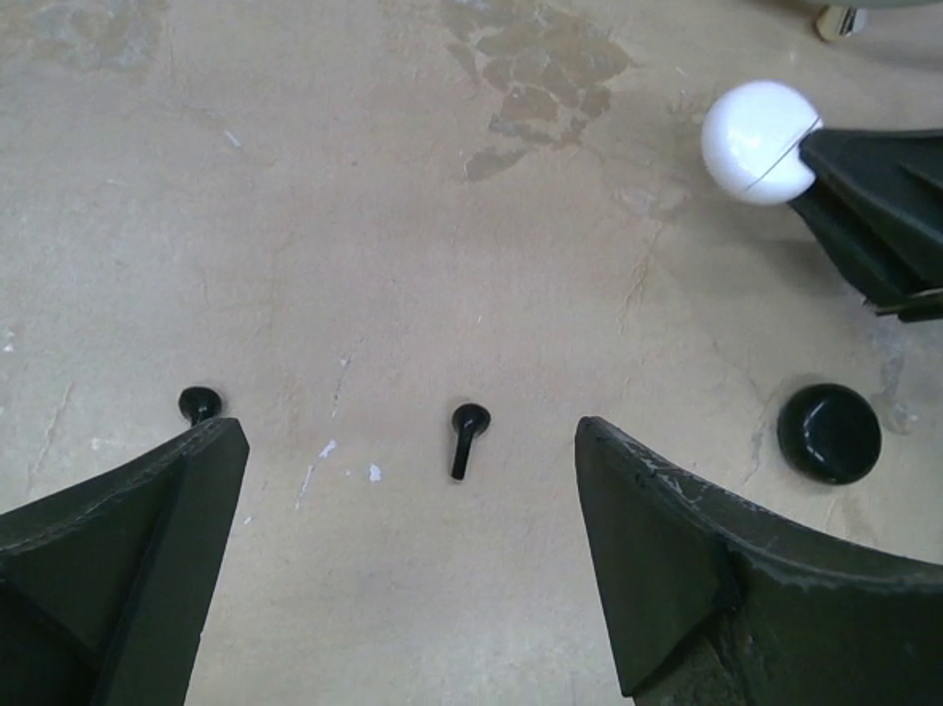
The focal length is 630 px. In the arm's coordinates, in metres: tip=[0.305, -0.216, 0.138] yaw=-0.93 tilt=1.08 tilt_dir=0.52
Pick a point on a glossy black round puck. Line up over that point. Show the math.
Glossy black round puck: at (826, 426)
Spot straight below the gripper: (353, 450)
Offset right in the picture ≈ 0.220 m
Offset up in the picture ≈ 0.011 m
Picture right, in the arm's axes = (cos(yaw), sin(yaw)) = (cos(-0.93), sin(-0.93)) = (0.598, -0.802)
Picture up, in the arm's axes = (-sin(yaw), cos(yaw)) = (0.802, 0.598)
Move = offset right × picture right + offset up × picture up = 0.220 × (0.598, -0.802) + 0.011 × (0.802, 0.598) = (0.140, -0.170) m
Target = tip + move = (0.305, -0.216) + (0.140, -0.170) = (0.445, -0.386) m
Distance to move = √(0.140² + (-0.170)²) = 0.220 m
Lined up before the move (within 0.02 m)? 0.220 ≥ 0.02, so no
